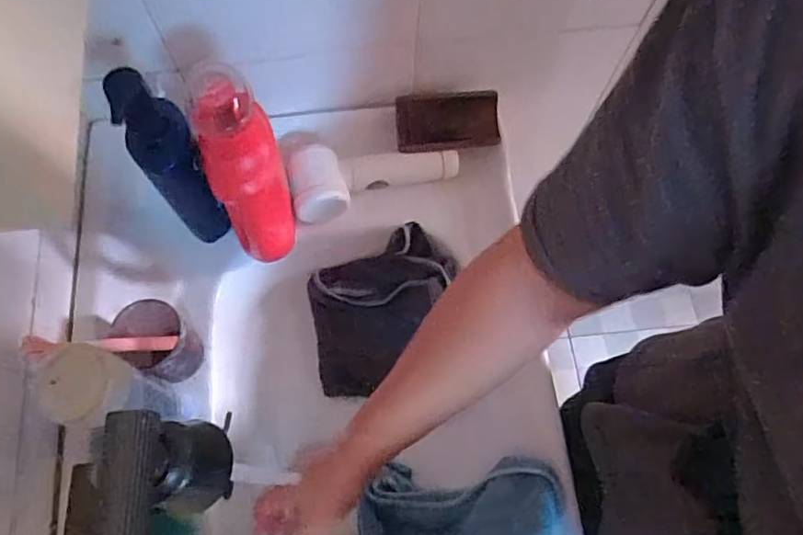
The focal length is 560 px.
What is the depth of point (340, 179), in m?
0.603
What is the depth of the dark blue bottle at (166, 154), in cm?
54.1
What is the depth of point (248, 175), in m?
0.494
